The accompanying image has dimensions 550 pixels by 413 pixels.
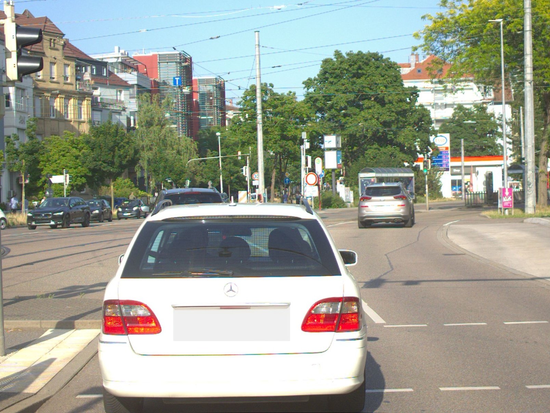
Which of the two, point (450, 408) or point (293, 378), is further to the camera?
point (450, 408)

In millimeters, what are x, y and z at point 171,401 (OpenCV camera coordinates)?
(-601, 1124, 6859)

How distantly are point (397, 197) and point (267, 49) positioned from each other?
110ft

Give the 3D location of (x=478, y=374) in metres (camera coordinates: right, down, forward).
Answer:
(1.72, 1.41, 9.99)

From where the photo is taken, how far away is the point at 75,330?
1311cm

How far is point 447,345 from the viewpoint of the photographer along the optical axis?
11.8 m

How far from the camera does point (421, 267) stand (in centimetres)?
2261

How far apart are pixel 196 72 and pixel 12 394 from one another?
34.2m

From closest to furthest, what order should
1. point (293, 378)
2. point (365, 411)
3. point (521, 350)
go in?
point (293, 378) → point (365, 411) → point (521, 350)

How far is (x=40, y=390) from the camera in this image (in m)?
9.39

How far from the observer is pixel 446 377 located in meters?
9.88

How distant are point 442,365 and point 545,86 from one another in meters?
51.5

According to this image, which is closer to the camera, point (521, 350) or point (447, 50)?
point (521, 350)

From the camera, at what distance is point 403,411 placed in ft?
27.6

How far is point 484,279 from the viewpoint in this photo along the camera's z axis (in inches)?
768

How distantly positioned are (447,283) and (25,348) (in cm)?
903

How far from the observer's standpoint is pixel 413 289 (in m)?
18.0

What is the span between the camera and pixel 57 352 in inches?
455

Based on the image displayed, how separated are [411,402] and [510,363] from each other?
2.07 metres

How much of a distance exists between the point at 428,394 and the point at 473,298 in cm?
753

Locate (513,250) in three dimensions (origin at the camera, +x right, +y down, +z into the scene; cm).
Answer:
(540, 98, 2661)

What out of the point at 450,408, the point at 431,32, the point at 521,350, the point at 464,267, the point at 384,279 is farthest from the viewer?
the point at 431,32

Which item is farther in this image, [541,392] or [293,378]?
[541,392]
